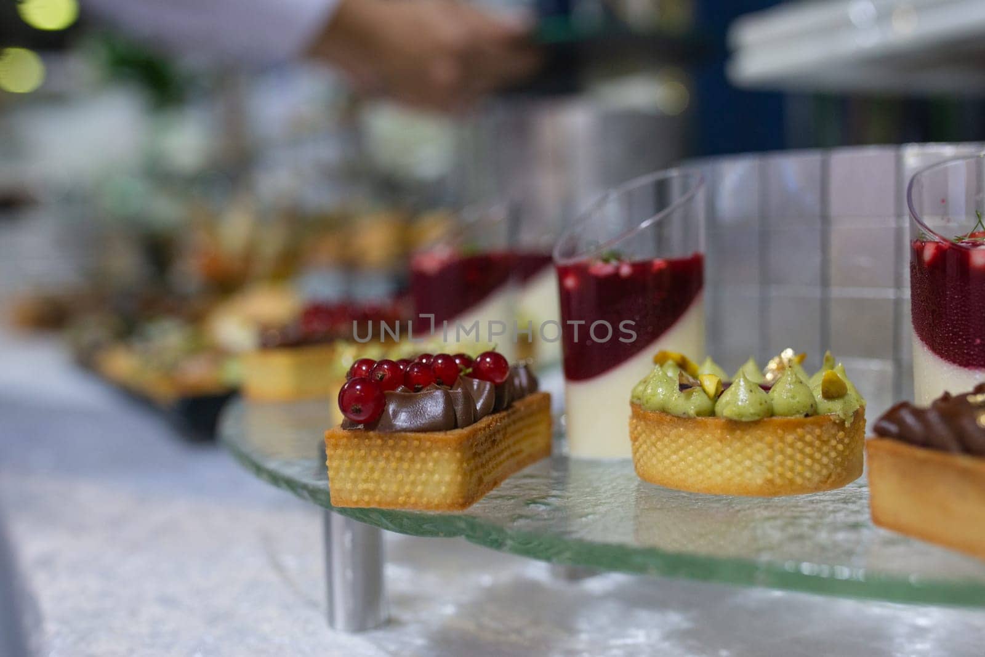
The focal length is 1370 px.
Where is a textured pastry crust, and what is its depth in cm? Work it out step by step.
Pixel: (748, 453)
Edge pixels: (633, 451), (862, 455)
Span in pixels = sqrt((862 - 633)^2 + (455 - 451)^2) = 229 px
Actual span: about 6.9 cm
Depth = focal length * actual span / span in pixels = 1370 * 6.9 / 229 = 41.3 cm
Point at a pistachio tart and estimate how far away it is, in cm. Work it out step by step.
Pixel: (748, 428)
Edge pixels: (630, 423), (864, 430)
Span in pixels = sqrt((864 - 630)^2 + (430 - 423)^2) = 234 px
Actual span: about 7.1 cm
Depth = focal length * actual span / span in pixels = 1370 * 7.1 / 234 = 41.6 cm
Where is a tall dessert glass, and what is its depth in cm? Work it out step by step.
Pixel: (628, 300)
Edge pixels: (583, 455), (664, 172)
Span in pixels = sqrt((664 - 583)^2 + (455 - 172)^2) = 294 px
Actual span: about 10.3 cm
Depth = focal length * actual span / span in pixels = 1370 * 10.3 / 294 = 48.0 cm
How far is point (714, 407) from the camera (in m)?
0.42
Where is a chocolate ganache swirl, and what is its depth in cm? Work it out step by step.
Pixel: (450, 404)
Edge pixels: (342, 428), (537, 382)
Span in pixels = sqrt((537 - 342)^2 + (428 - 382)^2) = 200 px
Actual span: about 6.2 cm
Depth = focal length * actual span / span in pixels = 1370 * 6.2 / 200 = 42.5 cm
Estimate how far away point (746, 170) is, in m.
0.56
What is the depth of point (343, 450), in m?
0.42
